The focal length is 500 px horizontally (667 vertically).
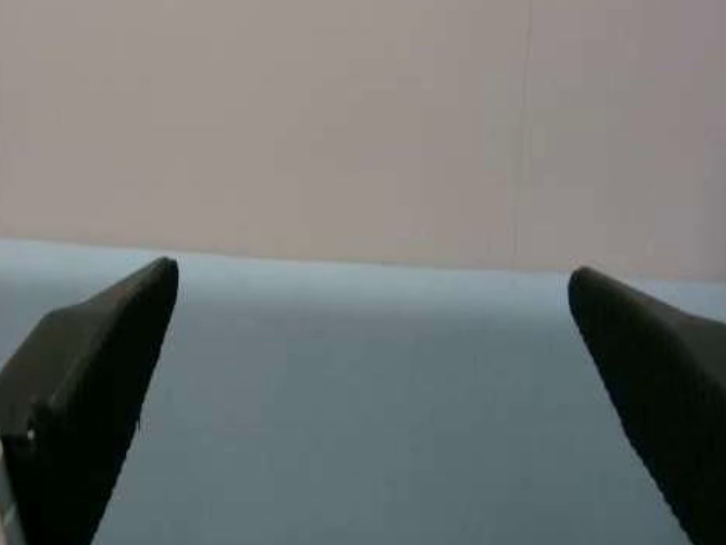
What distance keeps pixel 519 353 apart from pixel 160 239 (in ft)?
1.71

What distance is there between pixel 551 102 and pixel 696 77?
0.596 feet

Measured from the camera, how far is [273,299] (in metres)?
0.66

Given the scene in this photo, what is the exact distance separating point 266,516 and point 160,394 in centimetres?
20.2

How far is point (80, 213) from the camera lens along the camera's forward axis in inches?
28.86

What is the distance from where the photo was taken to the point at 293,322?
662 mm

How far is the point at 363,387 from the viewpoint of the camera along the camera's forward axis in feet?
2.18

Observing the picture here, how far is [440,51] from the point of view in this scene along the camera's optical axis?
2.230 feet

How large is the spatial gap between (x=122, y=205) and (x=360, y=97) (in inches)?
14.83

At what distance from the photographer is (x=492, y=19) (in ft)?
2.20

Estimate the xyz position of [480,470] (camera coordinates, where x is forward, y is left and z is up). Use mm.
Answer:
(670, -155, -197)

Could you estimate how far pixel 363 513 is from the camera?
0.69 meters

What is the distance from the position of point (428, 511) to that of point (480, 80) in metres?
0.44

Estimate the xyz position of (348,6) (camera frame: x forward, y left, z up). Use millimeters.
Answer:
(676, 21, 268)

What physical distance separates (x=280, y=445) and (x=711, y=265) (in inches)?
24.29

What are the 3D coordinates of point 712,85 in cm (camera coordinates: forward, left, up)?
(67.3, -45.2, 18.1)

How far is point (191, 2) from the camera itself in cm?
68.5

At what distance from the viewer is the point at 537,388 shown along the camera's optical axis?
25.61 inches
